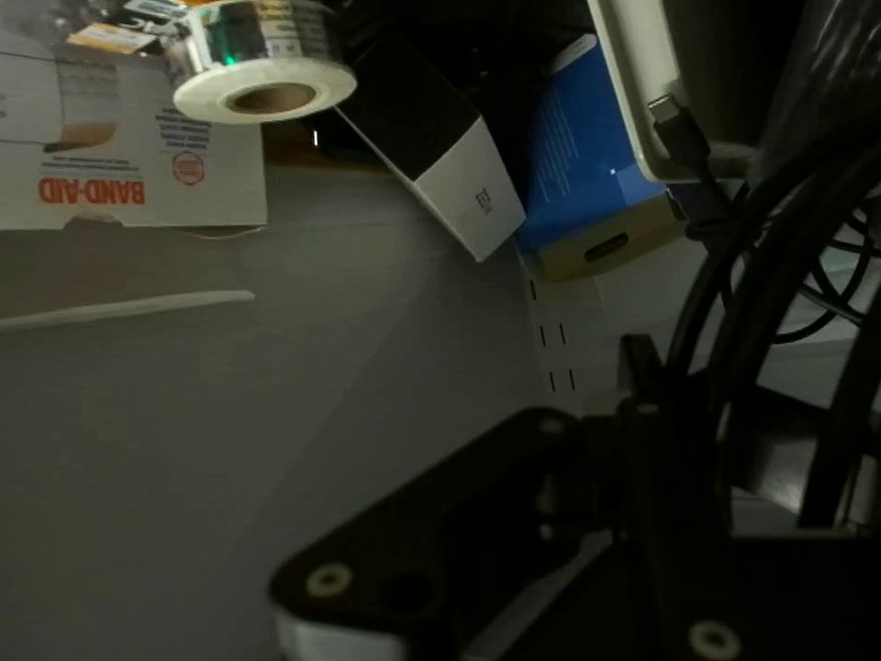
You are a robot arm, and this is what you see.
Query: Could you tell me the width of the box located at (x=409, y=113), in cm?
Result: Looks like 4.7 centimetres.
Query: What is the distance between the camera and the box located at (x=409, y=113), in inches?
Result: Depth: 12.2 inches.
